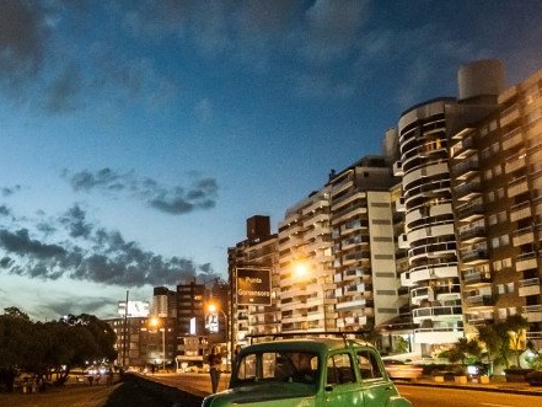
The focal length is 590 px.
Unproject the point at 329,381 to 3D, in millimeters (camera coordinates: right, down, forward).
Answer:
(739, 2479, 8509)

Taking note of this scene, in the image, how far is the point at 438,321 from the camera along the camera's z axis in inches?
3331

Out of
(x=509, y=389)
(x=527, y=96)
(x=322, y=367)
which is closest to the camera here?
(x=322, y=367)

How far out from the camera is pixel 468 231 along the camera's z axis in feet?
275

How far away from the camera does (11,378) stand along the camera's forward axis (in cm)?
5995

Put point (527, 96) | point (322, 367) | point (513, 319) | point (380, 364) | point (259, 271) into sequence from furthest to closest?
point (527, 96), point (259, 271), point (513, 319), point (380, 364), point (322, 367)

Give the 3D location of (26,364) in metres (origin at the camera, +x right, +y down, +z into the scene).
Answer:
(-25.13, 16.69, 56.68)

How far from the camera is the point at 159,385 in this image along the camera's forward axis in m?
33.1

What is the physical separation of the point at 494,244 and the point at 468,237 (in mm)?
4147

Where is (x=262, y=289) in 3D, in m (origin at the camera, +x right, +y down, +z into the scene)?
(-1.15, 7.84, 54.49)

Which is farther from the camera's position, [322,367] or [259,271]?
[259,271]

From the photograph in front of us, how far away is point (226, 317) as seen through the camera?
7916 centimetres

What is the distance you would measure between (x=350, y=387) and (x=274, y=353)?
115 centimetres

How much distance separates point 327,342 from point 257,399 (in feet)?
5.59

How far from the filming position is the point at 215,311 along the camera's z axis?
49220 mm

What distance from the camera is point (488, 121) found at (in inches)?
3224

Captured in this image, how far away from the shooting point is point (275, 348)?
29.6 feet

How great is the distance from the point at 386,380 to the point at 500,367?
124ft

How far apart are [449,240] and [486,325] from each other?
4033 cm

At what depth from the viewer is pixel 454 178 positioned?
87.6m

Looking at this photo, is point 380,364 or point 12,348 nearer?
point 380,364

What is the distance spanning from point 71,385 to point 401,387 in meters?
45.3

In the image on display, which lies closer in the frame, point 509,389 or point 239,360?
point 239,360
